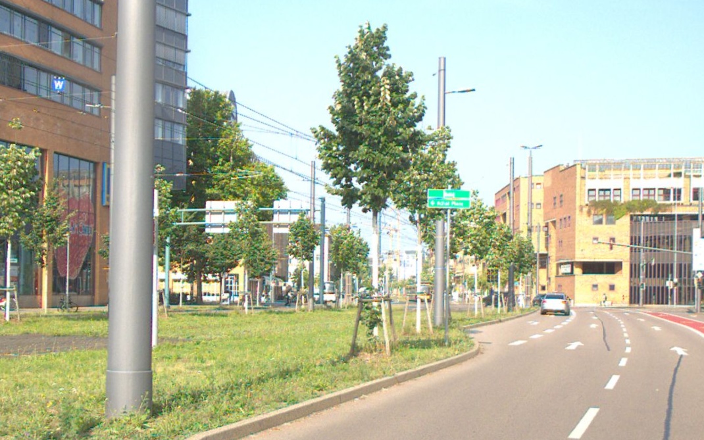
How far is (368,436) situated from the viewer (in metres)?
10.5

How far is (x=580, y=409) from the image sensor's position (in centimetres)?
1340

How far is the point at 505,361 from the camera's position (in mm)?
21823

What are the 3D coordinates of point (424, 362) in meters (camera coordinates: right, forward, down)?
(1.29, 18.74, 2.41)

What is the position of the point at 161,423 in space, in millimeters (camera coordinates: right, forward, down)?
(-1807, 9936, 1833)

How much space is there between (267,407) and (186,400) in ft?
2.95

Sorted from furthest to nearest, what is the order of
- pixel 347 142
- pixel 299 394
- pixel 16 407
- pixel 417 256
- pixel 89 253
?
pixel 89 253 → pixel 417 256 → pixel 347 142 → pixel 299 394 → pixel 16 407

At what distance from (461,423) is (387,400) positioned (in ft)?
7.34

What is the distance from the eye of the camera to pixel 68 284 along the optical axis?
2985 inches

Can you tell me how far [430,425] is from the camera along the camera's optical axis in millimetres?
11424

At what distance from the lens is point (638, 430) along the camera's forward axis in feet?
38.2

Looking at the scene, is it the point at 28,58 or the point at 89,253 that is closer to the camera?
the point at 28,58

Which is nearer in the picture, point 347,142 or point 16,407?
point 16,407

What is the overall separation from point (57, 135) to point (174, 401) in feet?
214

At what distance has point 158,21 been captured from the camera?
11.2m

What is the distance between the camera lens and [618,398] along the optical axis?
1513 cm

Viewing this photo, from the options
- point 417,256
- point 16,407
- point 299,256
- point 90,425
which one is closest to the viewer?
point 90,425

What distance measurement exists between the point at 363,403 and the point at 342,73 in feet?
28.3

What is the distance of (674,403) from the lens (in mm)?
14615

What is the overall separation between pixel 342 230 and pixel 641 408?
64.9 metres

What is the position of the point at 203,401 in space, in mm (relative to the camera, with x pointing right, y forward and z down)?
(-1701, 12054, 1983)

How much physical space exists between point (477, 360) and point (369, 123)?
529cm

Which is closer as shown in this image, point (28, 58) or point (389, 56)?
point (389, 56)
